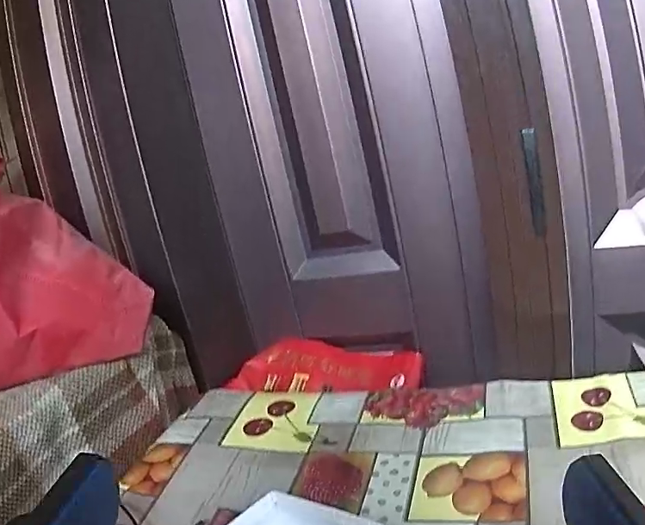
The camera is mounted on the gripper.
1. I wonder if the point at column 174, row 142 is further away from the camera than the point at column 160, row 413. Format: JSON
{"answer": true}
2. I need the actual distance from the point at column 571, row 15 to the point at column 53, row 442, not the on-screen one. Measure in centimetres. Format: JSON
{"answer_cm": 96}
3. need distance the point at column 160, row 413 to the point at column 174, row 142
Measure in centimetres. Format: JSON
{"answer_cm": 46}
